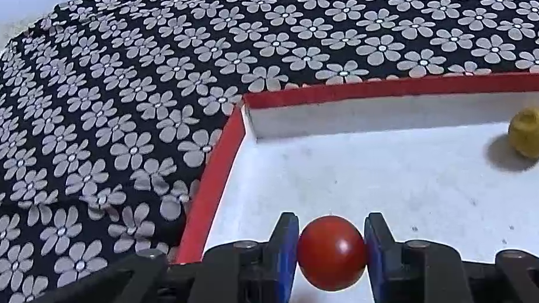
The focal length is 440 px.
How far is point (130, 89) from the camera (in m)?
0.367
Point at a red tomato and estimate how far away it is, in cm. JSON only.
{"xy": [330, 247], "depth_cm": 13.1}
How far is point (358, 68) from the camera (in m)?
0.341
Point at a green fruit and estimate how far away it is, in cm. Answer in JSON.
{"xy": [531, 132], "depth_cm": 22.4}
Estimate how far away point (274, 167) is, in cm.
26.0
